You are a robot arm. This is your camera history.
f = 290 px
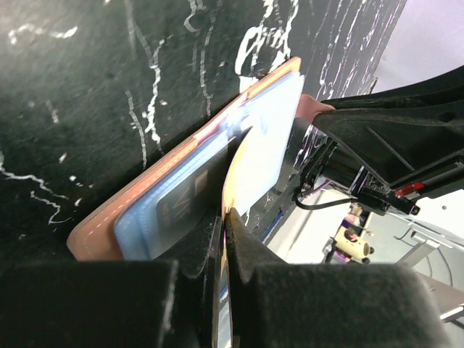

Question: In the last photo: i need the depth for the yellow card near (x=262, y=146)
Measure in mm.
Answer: 169 mm

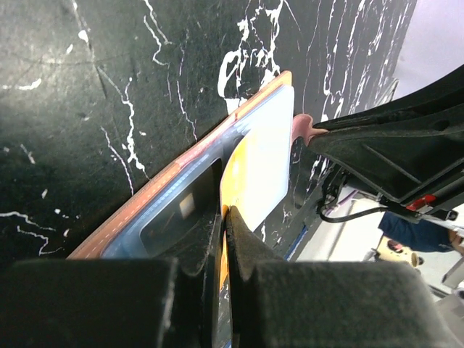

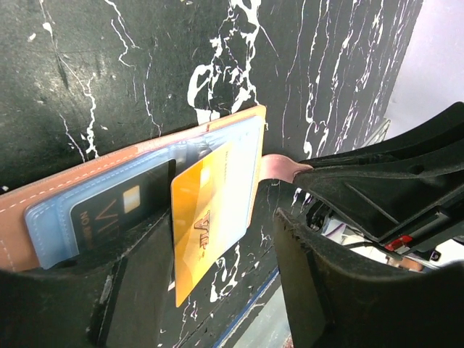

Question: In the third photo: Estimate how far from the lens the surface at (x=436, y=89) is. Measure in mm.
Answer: 540 mm

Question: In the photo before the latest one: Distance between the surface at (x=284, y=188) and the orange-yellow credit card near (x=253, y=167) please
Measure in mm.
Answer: 65 mm

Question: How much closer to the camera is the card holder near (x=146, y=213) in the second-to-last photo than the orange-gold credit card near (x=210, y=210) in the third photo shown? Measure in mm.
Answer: 56 mm

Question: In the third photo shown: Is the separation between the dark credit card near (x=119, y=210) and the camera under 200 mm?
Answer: yep

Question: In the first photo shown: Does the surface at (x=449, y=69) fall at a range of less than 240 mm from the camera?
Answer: nope

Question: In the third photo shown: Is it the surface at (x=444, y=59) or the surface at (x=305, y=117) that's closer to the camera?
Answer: the surface at (x=305, y=117)

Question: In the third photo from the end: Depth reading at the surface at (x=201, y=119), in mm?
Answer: 119 mm

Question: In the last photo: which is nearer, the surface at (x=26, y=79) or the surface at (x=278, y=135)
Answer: the surface at (x=26, y=79)

